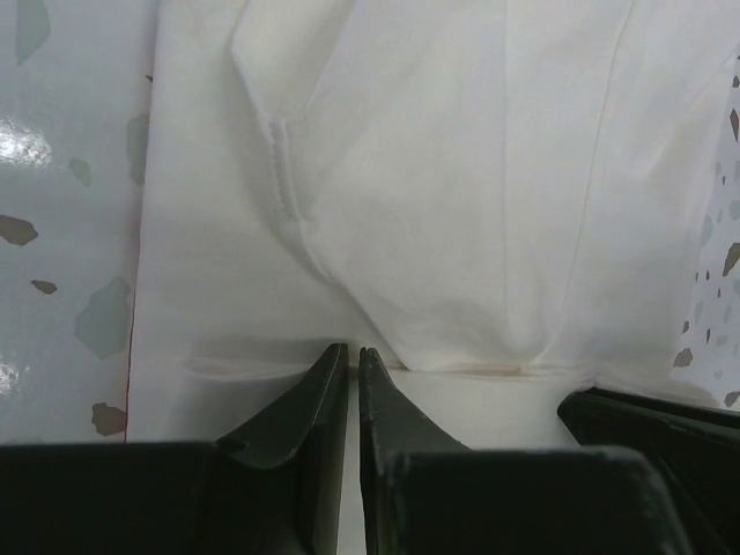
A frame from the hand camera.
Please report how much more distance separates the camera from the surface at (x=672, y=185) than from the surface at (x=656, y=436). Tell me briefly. My estimate is 0.041 metres.
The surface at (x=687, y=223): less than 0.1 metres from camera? no
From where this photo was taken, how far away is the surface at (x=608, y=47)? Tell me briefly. About 0.186 metres from the camera.
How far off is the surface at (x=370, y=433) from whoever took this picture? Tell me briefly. It's roughly 0.080 metres from the lens.
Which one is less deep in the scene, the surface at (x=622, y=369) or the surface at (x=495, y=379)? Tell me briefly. It looks like the surface at (x=495, y=379) is nearer.
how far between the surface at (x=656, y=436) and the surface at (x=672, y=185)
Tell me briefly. It's about 0.117 metres.
